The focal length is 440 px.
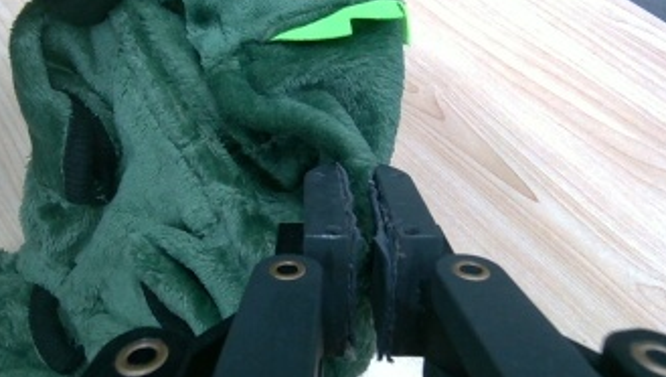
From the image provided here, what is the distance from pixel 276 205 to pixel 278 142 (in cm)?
1.7

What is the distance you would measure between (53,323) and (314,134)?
108mm

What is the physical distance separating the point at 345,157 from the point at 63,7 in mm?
100

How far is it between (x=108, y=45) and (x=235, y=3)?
0.043 metres

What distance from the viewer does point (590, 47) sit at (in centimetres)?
30.2

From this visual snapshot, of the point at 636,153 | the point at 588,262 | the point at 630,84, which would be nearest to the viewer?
the point at 588,262

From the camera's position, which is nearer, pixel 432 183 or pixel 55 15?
pixel 55 15

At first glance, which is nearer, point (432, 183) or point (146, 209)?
point (146, 209)

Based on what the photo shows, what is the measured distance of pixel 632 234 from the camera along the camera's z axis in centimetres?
24.4

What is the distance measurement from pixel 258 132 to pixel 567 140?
22.4 centimetres

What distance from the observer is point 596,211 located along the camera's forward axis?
0.816 ft

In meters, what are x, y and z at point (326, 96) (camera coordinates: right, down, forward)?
(-0.002, -0.024, 0.113)

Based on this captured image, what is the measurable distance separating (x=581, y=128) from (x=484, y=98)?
60 mm

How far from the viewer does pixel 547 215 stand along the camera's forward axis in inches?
9.73

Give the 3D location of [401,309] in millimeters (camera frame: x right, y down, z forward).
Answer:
(12, 21, 78)

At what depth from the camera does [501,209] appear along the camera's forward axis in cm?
24.8

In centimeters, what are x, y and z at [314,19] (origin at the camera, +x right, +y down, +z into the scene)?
(-0.5, -4.5, 11.4)

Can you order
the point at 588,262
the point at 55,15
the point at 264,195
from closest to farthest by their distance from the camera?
the point at 264,195, the point at 55,15, the point at 588,262

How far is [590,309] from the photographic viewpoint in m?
0.226

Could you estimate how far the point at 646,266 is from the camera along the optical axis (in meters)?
0.236

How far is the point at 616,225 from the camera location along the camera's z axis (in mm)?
246

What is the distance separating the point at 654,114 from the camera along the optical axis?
279 mm

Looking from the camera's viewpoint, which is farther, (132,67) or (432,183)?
(432,183)
